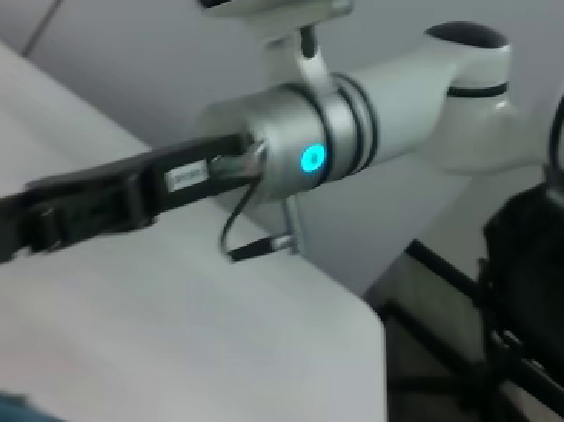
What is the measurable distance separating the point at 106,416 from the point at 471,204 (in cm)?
239.0

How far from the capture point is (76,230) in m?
0.38

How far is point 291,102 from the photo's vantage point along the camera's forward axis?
0.47 m

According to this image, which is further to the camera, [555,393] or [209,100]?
[555,393]

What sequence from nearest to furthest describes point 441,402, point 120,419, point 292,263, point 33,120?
point 120,419 < point 33,120 < point 292,263 < point 441,402

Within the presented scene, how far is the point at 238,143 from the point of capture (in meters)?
0.44

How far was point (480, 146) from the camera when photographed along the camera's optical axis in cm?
55.7

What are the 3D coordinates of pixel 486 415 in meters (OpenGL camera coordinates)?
(0.483, -0.483, -2.287)

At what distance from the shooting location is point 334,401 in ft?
2.27

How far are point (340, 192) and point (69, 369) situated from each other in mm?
375

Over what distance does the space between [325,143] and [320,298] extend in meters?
0.34

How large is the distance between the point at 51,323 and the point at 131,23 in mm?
335

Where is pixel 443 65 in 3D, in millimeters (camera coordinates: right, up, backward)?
(94, 85, -545)

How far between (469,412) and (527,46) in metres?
1.80

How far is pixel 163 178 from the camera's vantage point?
0.40m

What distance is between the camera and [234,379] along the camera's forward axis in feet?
2.06

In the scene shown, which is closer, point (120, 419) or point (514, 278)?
point (120, 419)

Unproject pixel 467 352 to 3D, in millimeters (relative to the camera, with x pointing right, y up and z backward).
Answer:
(524, -399, -2710)

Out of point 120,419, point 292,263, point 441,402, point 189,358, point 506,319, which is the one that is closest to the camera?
point 120,419

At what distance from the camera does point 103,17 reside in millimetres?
796

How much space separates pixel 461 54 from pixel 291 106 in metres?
0.14

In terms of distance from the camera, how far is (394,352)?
2.51m

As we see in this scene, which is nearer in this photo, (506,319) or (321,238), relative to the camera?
(321,238)
